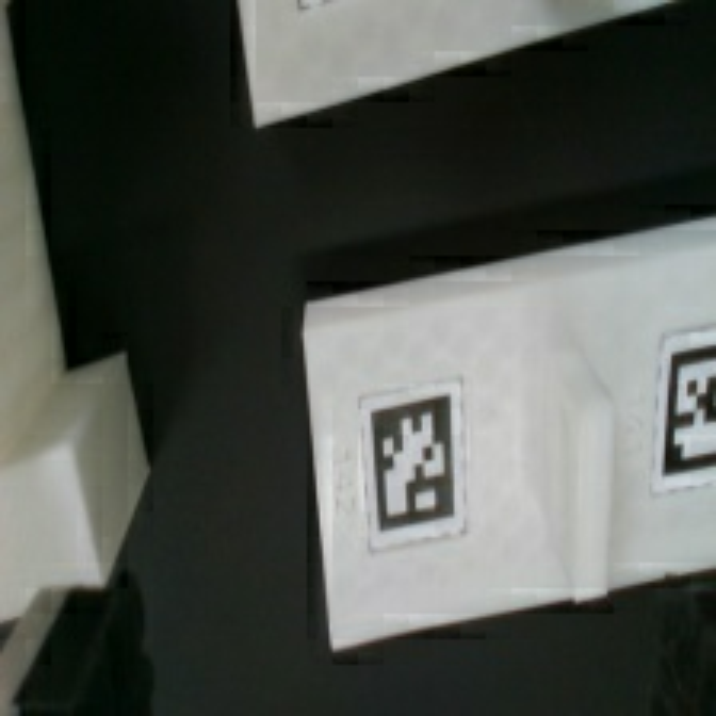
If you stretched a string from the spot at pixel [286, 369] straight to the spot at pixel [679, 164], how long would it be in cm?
10.5
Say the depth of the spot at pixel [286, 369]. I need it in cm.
13.4
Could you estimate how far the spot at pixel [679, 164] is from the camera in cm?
12.8
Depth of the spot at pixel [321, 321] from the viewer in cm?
12.1
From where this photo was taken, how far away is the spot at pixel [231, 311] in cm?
13.0
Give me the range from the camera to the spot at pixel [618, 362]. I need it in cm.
12.5
